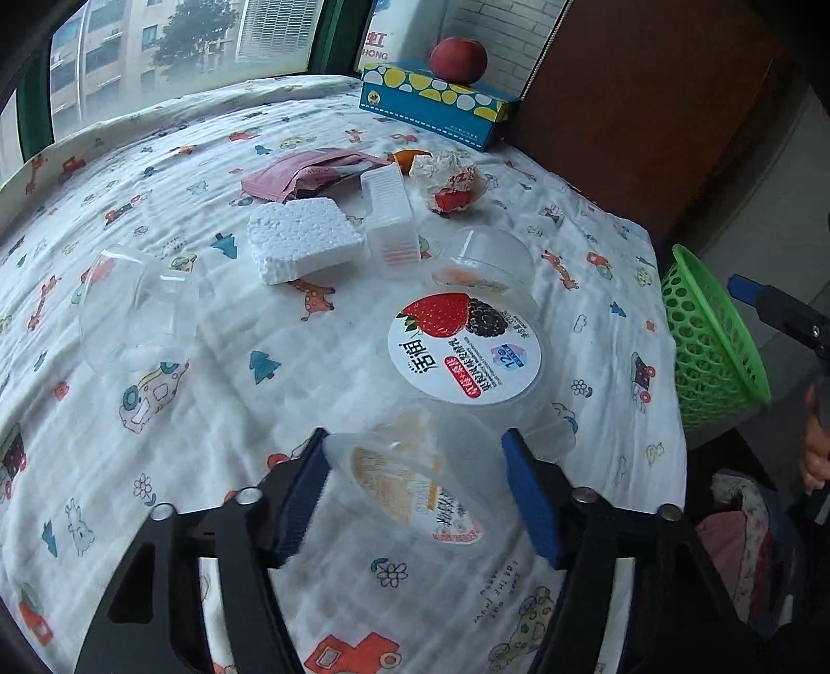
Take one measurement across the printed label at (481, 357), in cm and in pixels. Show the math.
Real span: about 7.2 cm
Edges: (392, 323), (535, 378)
Span in pixels = sqrt((535 - 392)^2 + (378 - 323)^2) = 153 px
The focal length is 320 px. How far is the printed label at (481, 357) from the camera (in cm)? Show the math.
Distance from the camera = focal length * real span / span in pixels = 320 * 7.2 / 153 = 15.1 cm
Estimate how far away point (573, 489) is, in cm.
7.6
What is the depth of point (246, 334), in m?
0.15
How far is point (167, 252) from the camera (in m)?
0.17
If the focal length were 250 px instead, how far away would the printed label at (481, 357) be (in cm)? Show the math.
Distance from the camera = focal length * real span / span in pixels = 250 * 7.2 / 153 = 11.8 cm
